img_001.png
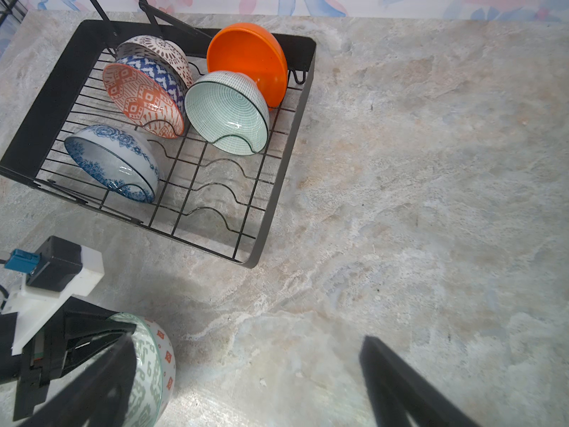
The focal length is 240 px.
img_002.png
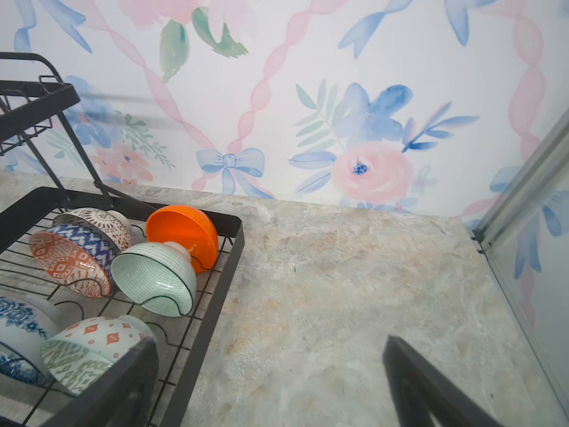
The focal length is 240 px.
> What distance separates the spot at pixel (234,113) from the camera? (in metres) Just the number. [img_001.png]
0.314
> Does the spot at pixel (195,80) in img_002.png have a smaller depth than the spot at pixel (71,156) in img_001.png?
no
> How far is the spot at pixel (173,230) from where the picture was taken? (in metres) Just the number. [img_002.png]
0.355
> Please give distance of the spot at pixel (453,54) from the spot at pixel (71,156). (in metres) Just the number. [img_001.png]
0.538
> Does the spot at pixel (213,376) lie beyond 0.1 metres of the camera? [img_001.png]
yes
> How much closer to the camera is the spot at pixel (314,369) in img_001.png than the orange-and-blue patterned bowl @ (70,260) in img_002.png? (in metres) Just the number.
0.073
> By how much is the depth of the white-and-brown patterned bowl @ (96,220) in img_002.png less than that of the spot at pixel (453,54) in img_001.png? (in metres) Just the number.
0.068
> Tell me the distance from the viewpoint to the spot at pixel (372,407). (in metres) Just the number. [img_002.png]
0.276
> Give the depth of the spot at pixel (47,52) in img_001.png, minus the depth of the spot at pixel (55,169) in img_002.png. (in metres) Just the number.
-0.110
